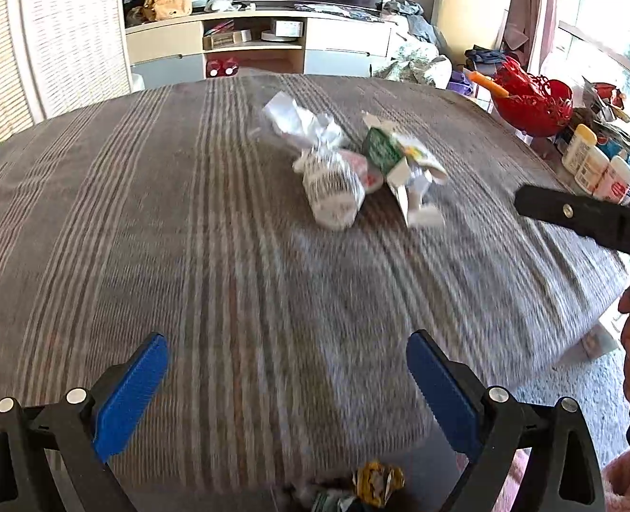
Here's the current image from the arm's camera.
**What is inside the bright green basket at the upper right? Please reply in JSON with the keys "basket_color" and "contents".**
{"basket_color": "red, not green", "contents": "red items and something with an orange handle"}

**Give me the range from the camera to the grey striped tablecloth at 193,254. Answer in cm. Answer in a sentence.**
It's roughly 17.8 centimetres from the lens.

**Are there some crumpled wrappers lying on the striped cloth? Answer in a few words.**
Yes, there are some.

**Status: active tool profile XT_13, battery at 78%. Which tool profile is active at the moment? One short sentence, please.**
The active tool profile is XT_13.

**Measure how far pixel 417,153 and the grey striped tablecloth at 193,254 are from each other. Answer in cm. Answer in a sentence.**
That's roughly 18.1 centimetres.

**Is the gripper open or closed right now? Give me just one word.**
Open

